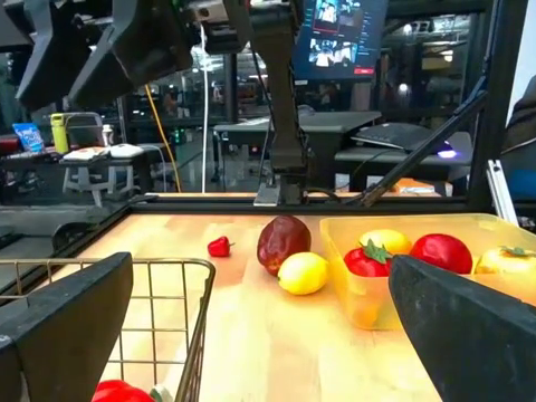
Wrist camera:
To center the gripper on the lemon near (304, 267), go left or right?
Right.
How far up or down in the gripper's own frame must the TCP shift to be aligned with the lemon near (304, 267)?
17.1 centimeters down.
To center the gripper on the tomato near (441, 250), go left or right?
Right.
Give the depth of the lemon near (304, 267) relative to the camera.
~44.9 centimeters.
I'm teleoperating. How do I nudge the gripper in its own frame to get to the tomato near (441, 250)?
23.0 centimeters right, then 13.6 centimeters down, then 27.6 centimeters forward.
